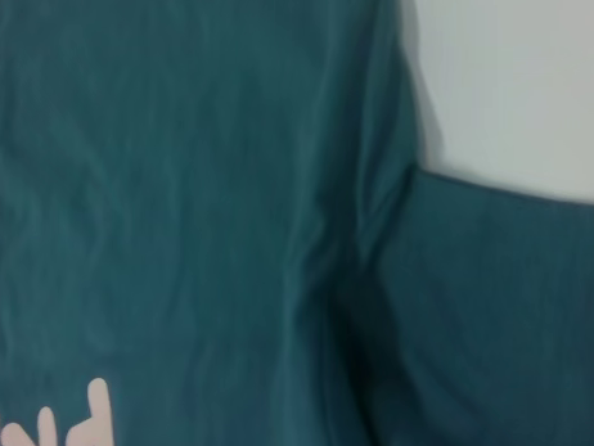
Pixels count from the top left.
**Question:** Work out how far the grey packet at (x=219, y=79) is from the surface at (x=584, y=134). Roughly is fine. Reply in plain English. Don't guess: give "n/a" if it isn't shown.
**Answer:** n/a

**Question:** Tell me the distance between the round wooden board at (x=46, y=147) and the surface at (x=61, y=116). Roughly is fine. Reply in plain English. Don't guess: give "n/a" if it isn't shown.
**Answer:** n/a

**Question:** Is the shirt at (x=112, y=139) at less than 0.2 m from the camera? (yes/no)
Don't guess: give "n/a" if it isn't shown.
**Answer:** No.

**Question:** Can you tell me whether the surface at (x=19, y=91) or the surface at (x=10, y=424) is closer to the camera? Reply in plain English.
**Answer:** Of the surface at (x=19, y=91) and the surface at (x=10, y=424), nearest the camera position is the surface at (x=10, y=424).

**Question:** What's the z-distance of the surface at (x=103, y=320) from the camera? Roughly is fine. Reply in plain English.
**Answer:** In camera coordinates, the surface at (x=103, y=320) has a depth of 0.36 m.

